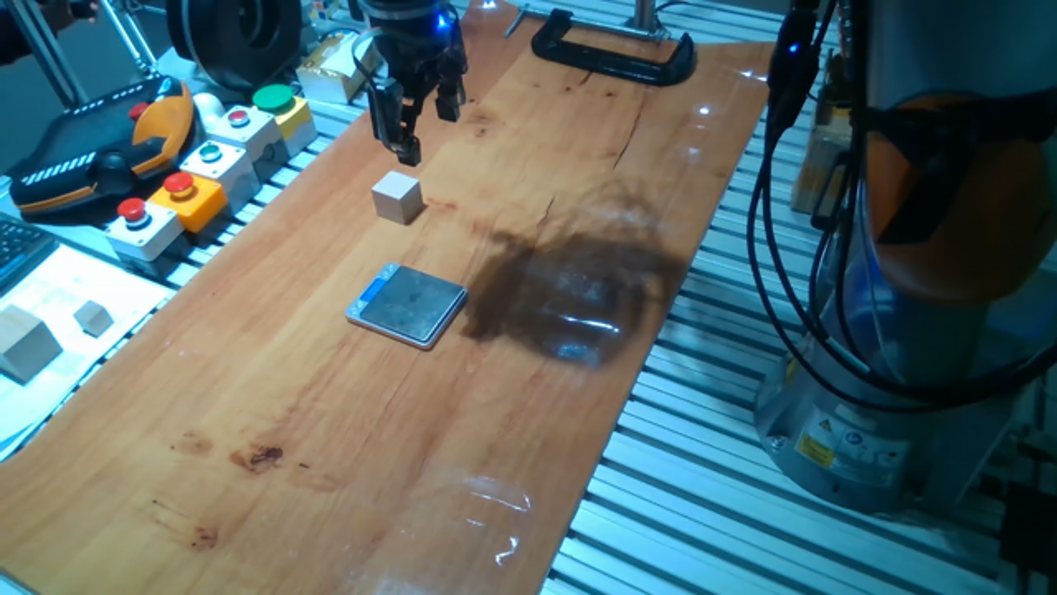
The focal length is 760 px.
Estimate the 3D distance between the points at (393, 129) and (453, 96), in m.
0.119
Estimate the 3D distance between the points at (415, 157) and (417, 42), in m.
0.130
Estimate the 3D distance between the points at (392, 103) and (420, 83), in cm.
4.6
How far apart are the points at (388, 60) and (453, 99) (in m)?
0.122
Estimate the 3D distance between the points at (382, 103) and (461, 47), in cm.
13.5
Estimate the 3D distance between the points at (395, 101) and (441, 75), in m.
0.075
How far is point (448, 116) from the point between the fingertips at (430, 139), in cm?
4.3
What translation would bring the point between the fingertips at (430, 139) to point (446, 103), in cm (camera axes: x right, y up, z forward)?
1.7, 4.3, 1.0
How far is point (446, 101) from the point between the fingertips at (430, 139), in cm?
4.8
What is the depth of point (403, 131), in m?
0.778
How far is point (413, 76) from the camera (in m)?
0.757
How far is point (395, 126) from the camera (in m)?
0.753
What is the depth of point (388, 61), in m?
0.741
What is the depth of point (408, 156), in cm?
80.4
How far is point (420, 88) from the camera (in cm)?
76.6
